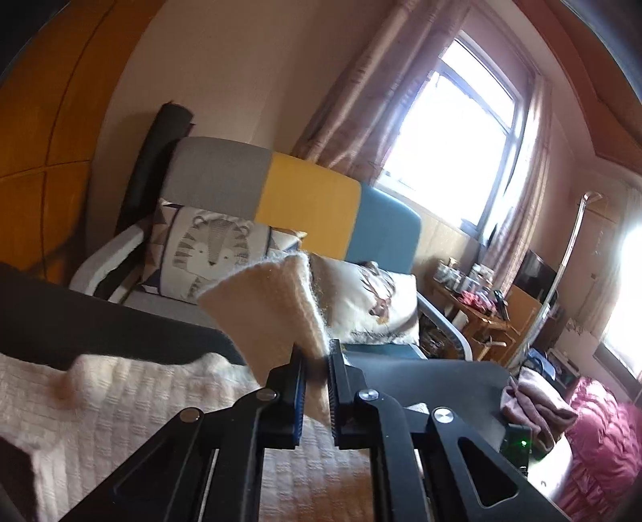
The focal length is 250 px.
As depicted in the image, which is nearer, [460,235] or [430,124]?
[430,124]

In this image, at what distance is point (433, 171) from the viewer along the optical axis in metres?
1.307

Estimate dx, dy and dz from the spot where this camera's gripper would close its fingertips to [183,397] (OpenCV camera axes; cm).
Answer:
(-15.5, 10.2, 10.6)

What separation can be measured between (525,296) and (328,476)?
249.1 cm

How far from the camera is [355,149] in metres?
0.958

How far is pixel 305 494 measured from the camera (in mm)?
183

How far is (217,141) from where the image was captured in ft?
2.527

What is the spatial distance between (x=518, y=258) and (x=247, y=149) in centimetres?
188.7

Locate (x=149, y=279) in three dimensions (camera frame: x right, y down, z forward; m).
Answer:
(-0.526, -0.006, 0.658)

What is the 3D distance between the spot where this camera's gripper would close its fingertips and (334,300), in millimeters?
707

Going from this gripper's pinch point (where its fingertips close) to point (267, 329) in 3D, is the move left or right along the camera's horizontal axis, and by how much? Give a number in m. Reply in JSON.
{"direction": "left", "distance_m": 0.024}

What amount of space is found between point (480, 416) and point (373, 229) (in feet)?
2.652

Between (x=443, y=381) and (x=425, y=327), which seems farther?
(x=425, y=327)

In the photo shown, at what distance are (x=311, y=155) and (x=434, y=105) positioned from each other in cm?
94.9

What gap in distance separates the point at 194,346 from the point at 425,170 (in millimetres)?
1497

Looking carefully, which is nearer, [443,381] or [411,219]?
[443,381]

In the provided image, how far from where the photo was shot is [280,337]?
0.119m

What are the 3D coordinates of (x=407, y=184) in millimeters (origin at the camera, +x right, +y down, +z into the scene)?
(542, -565, 1302)

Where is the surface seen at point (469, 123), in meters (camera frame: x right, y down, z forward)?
(1.074, -1.095, 1.209)

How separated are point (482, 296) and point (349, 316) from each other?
971mm

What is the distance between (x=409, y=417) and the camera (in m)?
0.068

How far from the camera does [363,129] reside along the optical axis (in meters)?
0.907

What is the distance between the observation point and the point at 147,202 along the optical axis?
746 mm

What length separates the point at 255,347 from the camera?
12.4 centimetres

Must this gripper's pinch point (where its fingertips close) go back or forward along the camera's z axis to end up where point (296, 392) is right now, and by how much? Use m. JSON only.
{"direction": "back", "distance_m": 0.049}

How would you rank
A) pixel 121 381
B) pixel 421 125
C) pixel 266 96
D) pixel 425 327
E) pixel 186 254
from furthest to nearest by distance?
pixel 425 327, pixel 421 125, pixel 266 96, pixel 186 254, pixel 121 381

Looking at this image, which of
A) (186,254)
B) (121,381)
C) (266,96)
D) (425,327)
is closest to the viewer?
(121,381)
